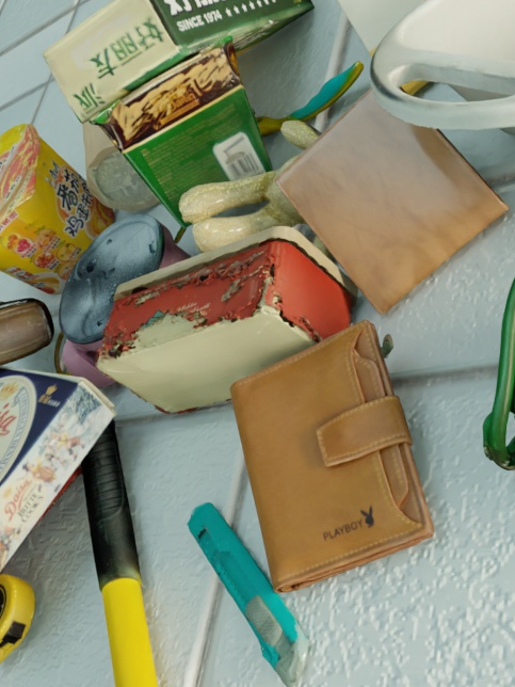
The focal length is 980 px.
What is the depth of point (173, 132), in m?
0.682
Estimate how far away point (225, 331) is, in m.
0.609
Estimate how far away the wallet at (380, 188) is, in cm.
61.0
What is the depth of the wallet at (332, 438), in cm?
55.7
